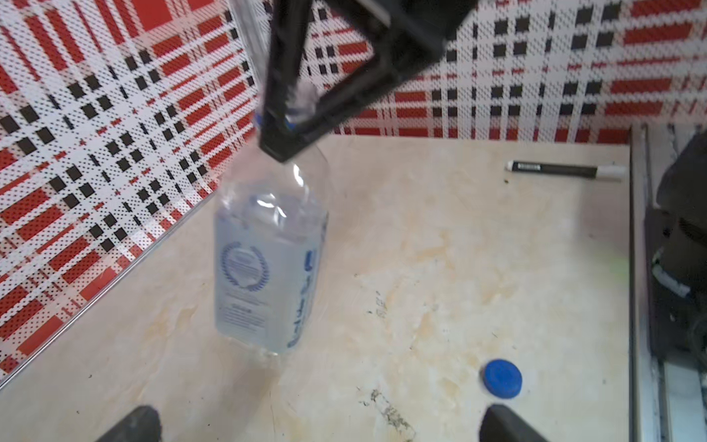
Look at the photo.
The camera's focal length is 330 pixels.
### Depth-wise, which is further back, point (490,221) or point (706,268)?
Point (490,221)

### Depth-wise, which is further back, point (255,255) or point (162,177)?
Point (162,177)

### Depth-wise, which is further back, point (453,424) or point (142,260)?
Point (142,260)

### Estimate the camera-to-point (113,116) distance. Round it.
0.57 metres

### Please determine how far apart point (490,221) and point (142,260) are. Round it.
0.62 metres

